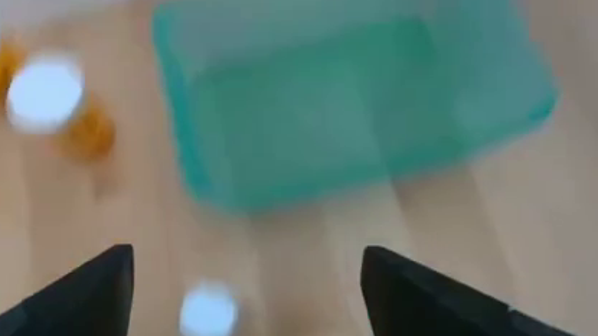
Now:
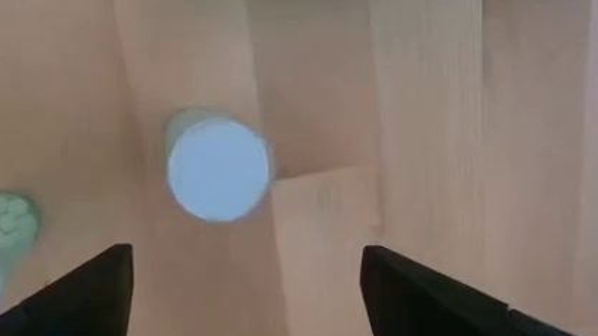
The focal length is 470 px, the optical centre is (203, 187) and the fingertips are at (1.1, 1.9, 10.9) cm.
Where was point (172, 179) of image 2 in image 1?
[181, 325]
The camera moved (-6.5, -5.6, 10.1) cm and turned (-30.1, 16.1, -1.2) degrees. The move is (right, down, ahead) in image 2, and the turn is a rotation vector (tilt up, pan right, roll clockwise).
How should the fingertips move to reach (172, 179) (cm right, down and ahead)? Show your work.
In image 1: (181, 325)
Lens distortion: small
Corrected for the turn = (181, 325) rotated by (30.1, -16.1, 1.2) degrees = (41, 69)
Disparity in x = 41 - 172 = -131 px
Pixels from centre = 41 - 203 = -162 px
Depth = (focal length · move right - pixels from centre · move ahead) / disparity = (470 · (-6.5) - (-162) · 10.1) / (-131) = (-3055 - (-1636.2)) / (-131) = -1418.8 / (-131) = 10.8 cm
Right of the camera = (x - centre x) · depth / focal length = (172 - 203) · 10.8 / 470 = -0.7 cm
Down from the camera = (y - centre y) · depth / focal length = (179 - 187) · 10.8 / 470 = -0.2 cm
Offset = (right, down, depth) - fingertips = (-0.7, -0.2, 10.8) - (1.1, 1.9, 10.9) = (-1.8, -2.1, -0.1) cm
Between the fingers? no
